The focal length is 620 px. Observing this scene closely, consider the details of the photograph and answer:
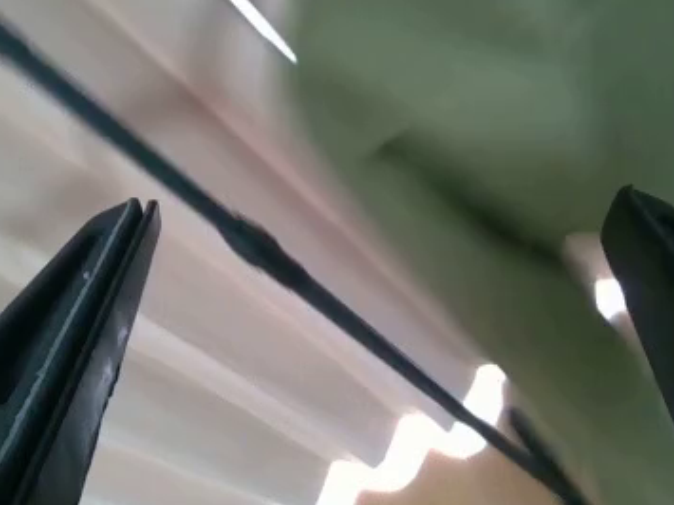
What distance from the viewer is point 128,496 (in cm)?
114.3

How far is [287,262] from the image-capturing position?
564mm

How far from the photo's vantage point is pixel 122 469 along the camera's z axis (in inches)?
42.72

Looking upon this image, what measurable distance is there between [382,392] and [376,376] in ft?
0.233

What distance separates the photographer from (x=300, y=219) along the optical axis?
0.901 m

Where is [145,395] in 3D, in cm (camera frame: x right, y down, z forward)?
(-31.7, 23.4, 100.8)

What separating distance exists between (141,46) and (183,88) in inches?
2.68

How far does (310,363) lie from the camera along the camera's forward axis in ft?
3.570

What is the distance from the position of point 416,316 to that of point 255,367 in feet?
0.985

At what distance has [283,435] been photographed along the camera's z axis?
1201 millimetres

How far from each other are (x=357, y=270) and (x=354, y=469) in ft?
1.756

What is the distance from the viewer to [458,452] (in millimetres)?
1266

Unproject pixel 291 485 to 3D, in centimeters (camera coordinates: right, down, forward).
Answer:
(-9.9, 47.9, 127.8)

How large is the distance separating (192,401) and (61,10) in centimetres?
66.0

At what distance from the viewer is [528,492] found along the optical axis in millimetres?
1141

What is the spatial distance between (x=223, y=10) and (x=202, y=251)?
1.183ft

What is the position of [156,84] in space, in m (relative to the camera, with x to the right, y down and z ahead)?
(-0.214, -0.198, 0.719)

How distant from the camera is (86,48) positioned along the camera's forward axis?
0.666m
